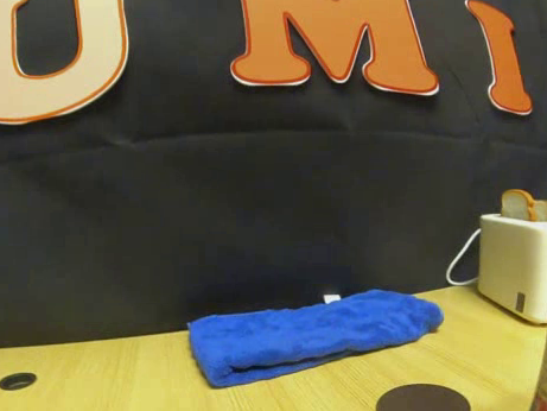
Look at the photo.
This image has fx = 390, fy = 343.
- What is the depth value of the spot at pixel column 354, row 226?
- From where the picture was taken, the spot at pixel column 354, row 226 is about 0.598 meters away.
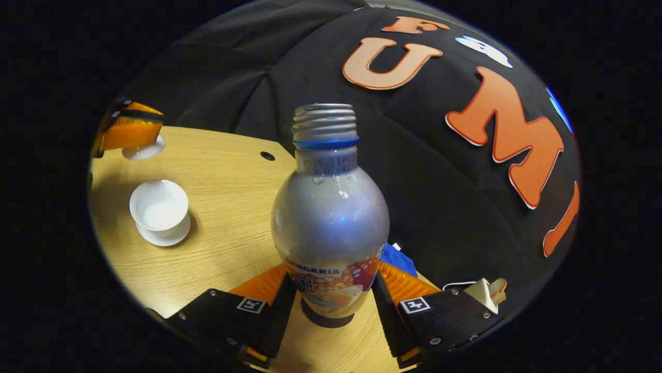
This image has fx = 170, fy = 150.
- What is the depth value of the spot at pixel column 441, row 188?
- From where the picture was taken, the spot at pixel column 441, row 188 is about 0.323 meters away.
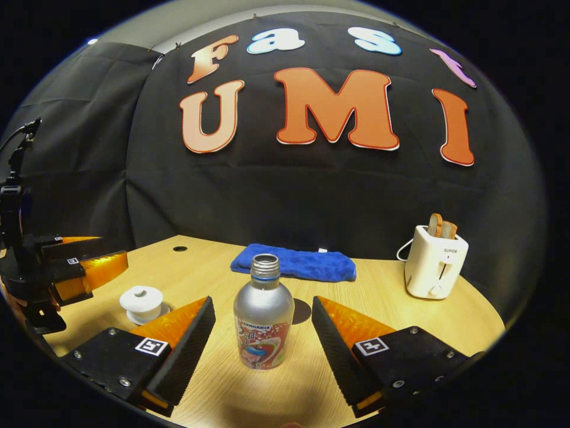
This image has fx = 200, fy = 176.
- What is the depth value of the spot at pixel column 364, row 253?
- From where the picture was taken, the spot at pixel column 364, row 253 is about 0.507 meters away.
